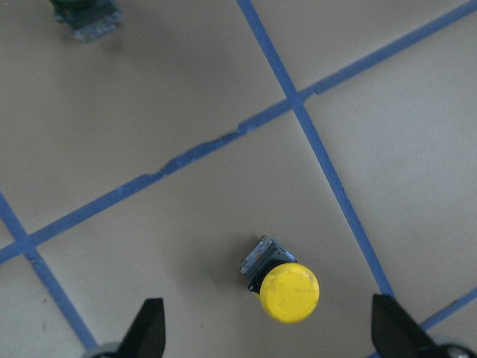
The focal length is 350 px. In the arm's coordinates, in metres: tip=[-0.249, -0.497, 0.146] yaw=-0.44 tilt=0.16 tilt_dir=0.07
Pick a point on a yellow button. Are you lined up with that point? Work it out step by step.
Yellow button: at (291, 287)
Where the gripper would land: (232, 244)
Error right in the image ≈ 0.028 m
Error up in the image ≈ -0.013 m
Image right, in the arm's axes = (cos(yaw), sin(yaw)) = (cos(-0.44), sin(-0.44)) = (0.905, -0.426)
Image up, in the arm's axes = (-sin(yaw), cos(yaw)) = (0.426, 0.905)
Move = error right × image right + error up × image up = 0.028 × (0.905, -0.426) + (-0.013) × (0.426, 0.905) = (0.020, -0.024) m
Target = tip + move = (-0.249, -0.497) + (0.020, -0.024) = (-0.229, -0.521) m
Length of the move = √(0.020² + (-0.024)²) = 0.031 m
Lined up (within 0.02 m)? 0.031 ≥ 0.02, so no
